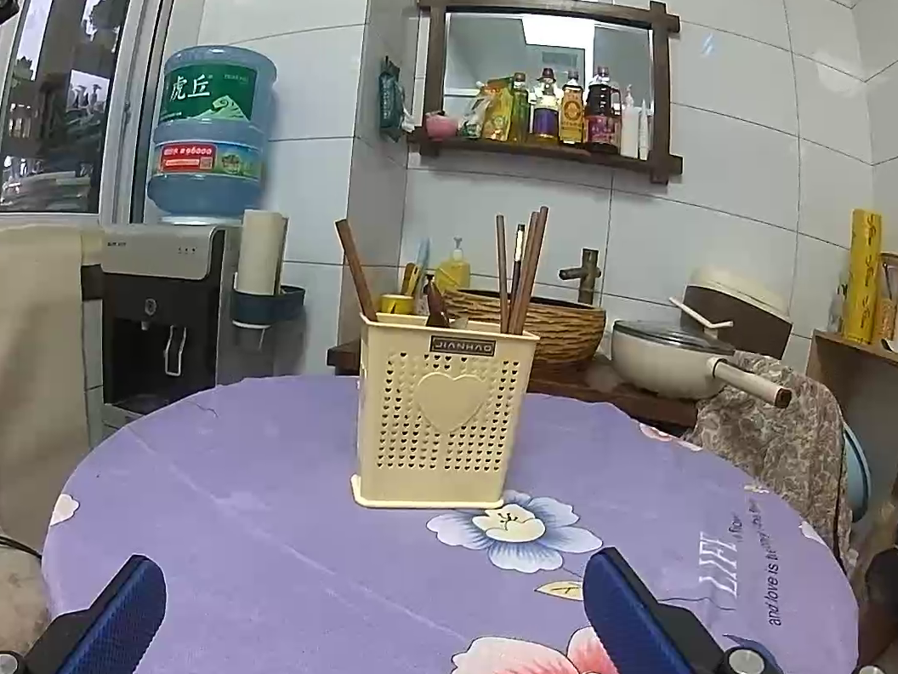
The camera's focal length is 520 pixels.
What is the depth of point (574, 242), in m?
1.316
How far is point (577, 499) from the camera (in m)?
0.469
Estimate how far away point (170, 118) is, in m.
0.916
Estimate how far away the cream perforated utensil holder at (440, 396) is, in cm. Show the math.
Actual span ~ 13.3 cm
Edges: (359, 408), (517, 421)
Apparent span = sqrt((517 - 359)**2 + (421 - 408)**2) = 159 px
Distance from the camera = focal length * actual span / apparent span = 520 * 13.3 / 159 = 43.5 cm
